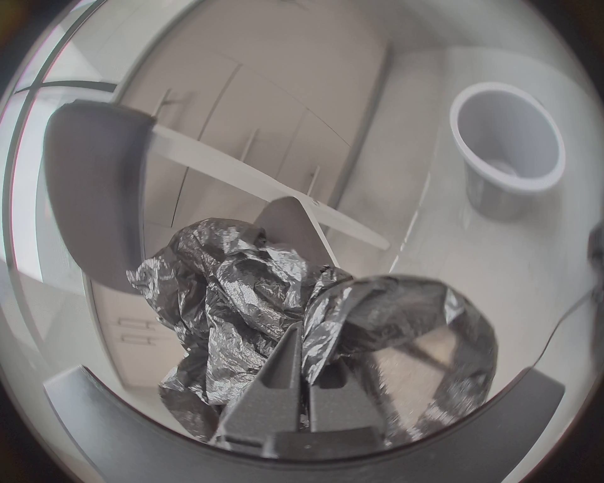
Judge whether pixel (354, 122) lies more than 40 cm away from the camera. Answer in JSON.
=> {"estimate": true}
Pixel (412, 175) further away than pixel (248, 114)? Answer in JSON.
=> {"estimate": true}
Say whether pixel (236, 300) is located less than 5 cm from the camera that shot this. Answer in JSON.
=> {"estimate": false}
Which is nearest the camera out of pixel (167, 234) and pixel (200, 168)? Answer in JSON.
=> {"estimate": "pixel (200, 168)"}
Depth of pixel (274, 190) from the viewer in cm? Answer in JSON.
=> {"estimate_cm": 21.2}
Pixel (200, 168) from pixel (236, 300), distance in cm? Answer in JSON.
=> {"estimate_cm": 15.8}
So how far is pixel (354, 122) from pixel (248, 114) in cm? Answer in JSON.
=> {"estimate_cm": 40.3}
